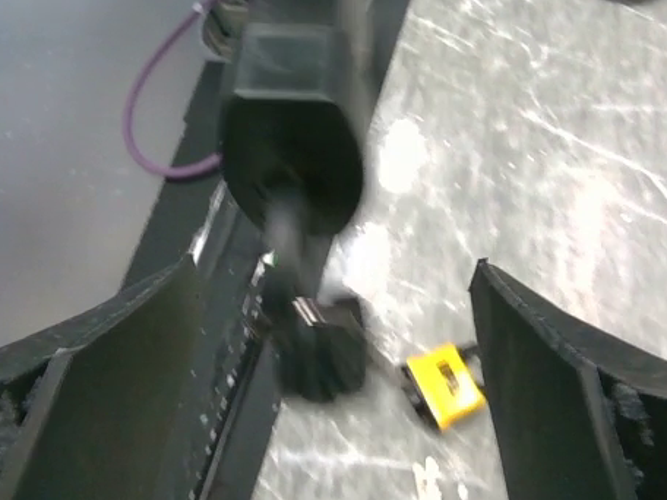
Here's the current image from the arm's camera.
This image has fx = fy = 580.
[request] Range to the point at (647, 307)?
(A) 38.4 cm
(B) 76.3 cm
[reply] A
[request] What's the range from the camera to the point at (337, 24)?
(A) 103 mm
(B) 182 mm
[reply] A
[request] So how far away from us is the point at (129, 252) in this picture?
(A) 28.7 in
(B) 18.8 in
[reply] B
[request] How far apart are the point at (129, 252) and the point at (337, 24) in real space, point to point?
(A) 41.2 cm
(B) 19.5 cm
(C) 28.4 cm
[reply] A
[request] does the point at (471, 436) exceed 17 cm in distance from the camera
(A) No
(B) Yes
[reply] B
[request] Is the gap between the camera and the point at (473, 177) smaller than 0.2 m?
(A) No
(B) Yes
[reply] A
